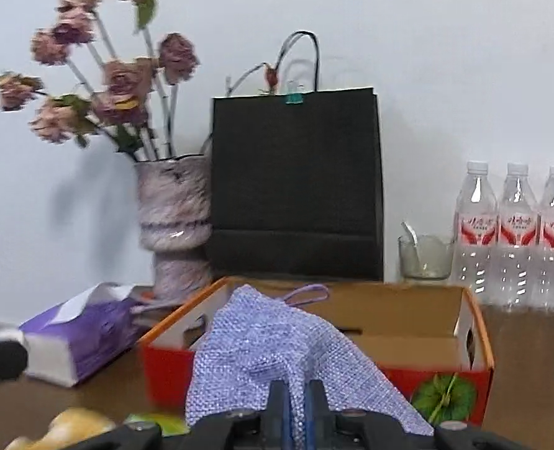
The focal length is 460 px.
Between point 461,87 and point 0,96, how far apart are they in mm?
756

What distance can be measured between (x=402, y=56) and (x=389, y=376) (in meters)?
0.517

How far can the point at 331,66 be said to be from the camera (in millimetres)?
722

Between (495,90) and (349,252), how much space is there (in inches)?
13.60

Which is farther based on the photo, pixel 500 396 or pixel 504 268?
pixel 504 268

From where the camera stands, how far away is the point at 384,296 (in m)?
0.583

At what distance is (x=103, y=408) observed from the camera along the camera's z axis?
442 mm

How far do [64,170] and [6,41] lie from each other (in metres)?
0.408

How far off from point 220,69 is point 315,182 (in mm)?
300

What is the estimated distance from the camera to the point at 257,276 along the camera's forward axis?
0.696 meters

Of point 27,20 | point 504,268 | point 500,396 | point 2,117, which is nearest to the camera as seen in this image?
point 500,396

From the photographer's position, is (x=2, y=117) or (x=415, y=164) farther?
(x=2, y=117)

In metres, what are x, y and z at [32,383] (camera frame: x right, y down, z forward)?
(-0.306, 0.186, 0.491)

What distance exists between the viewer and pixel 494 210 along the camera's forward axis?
62.8 cm

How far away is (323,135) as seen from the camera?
637 millimetres

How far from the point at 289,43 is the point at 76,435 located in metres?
0.650

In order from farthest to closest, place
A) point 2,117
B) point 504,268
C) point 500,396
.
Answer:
point 2,117, point 504,268, point 500,396

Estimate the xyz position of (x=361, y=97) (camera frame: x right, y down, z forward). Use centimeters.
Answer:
(11.2, -17.4, 59.9)

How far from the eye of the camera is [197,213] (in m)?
0.743

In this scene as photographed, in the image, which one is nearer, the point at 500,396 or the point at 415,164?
the point at 500,396

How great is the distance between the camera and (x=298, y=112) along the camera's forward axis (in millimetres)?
652

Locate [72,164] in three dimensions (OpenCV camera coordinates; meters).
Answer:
(-0.447, -0.143, 0.942)

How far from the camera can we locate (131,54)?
0.836m
